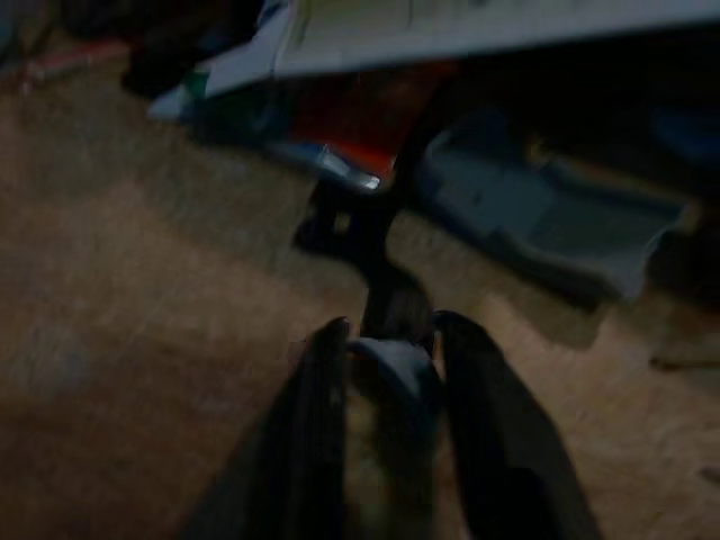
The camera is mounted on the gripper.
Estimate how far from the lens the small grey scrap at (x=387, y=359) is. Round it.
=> 11 centimeters
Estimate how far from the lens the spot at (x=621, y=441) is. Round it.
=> 12 centimeters
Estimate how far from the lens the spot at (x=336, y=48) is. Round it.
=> 13 centimeters
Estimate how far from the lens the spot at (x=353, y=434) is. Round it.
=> 11 centimeters
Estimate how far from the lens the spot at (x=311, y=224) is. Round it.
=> 15 centimeters
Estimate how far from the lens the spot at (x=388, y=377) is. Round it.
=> 11 centimeters
